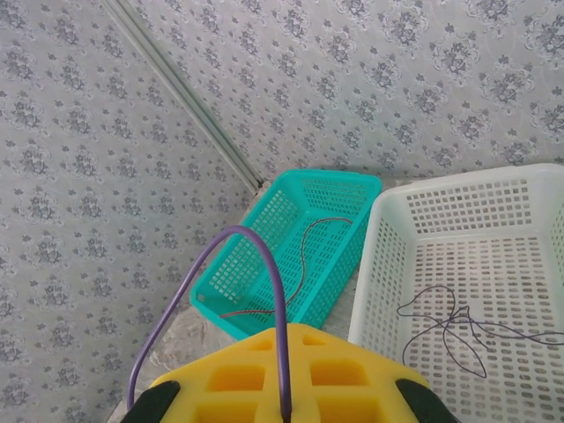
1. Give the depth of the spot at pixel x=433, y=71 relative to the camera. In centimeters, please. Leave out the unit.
53.4
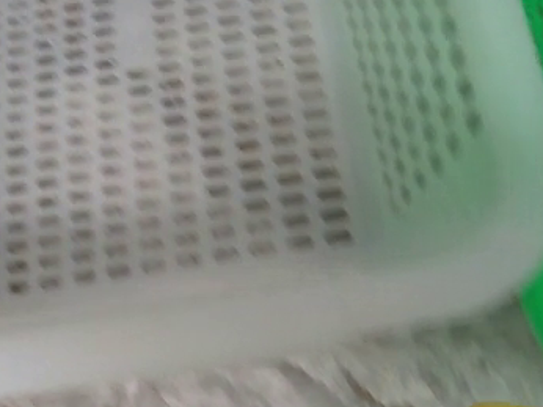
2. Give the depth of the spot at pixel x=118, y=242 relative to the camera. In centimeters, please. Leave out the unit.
26.5
